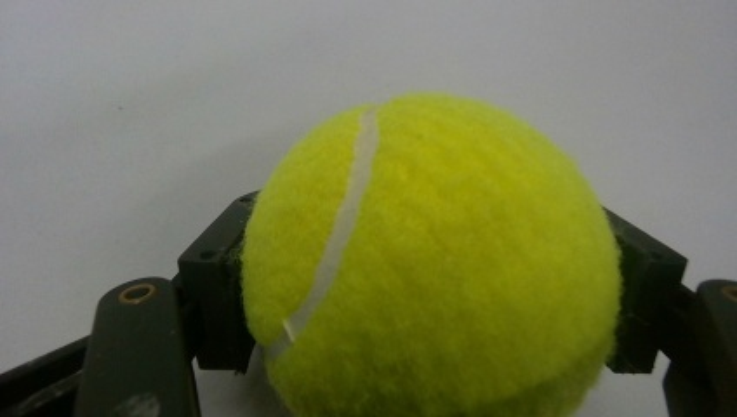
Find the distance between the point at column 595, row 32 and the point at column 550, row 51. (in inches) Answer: It comes to 1.0 inches.
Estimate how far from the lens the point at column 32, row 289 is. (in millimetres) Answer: Maybe 99 millimetres.
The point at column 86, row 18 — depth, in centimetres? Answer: Its depth is about 13.0 centimetres.
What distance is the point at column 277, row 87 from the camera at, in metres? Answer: Estimated at 0.129 metres.
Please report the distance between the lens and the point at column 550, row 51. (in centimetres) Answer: Approximately 15.0 centimetres.
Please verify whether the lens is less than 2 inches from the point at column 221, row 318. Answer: no
